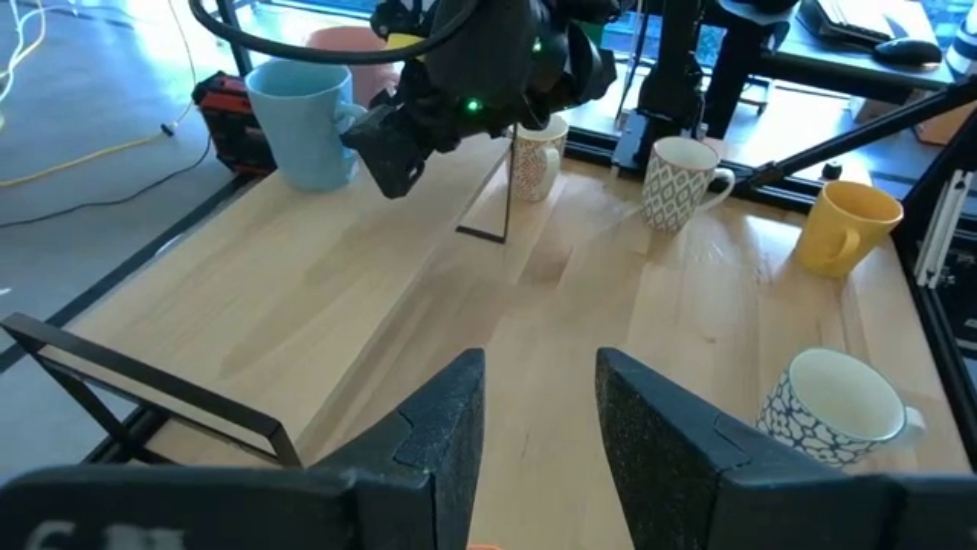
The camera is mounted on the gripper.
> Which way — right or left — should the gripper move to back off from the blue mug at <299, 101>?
Right.
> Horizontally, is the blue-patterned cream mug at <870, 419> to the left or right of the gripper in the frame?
Right.
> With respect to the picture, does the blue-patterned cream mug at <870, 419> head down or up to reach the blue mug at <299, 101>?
Up.
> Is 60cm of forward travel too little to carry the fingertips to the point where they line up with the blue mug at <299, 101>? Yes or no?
No.
